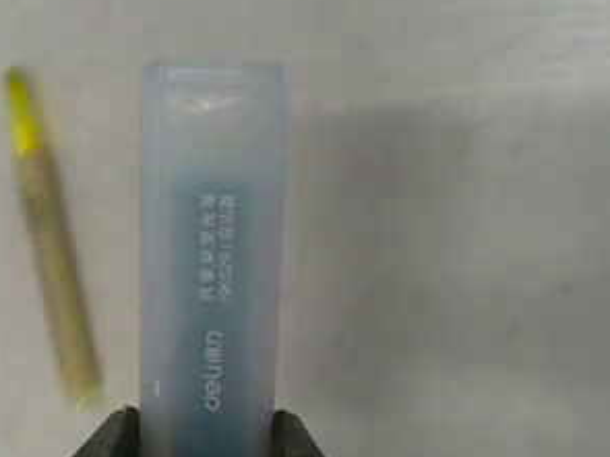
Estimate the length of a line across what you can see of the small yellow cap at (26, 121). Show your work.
Physical span ~ 2.6 cm
Opposite edges: (21, 72), (30, 154)
Apparent span = sqrt((30 - 21)**2 + (154 - 72)**2) = 82 px
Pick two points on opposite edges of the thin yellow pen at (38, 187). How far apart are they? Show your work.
Physical span ~ 10.6 cm
Opposite edges: (13, 69), (86, 404)
Apparent span = sqrt((86 - 13)**2 + (404 - 69)**2) = 343 px
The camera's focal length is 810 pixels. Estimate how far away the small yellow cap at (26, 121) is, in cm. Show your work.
Depth = focal length * physical span / apparent span = 810 * 2.6 / 82 = 25.7 cm
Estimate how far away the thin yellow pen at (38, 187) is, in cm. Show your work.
Depth = focal length * physical span / apparent span = 810 * 10.6 / 343 = 25.0 cm
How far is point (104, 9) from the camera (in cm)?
23.1
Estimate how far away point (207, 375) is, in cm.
13.4
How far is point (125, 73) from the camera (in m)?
0.234
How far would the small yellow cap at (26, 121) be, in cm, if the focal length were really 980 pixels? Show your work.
Depth = focal length * physical span / apparent span = 980 * 2.6 / 82 = 31.1 cm
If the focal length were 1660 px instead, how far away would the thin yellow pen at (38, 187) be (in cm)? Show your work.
Depth = focal length * physical span / apparent span = 1660 * 10.6 / 343 = 51.3 cm
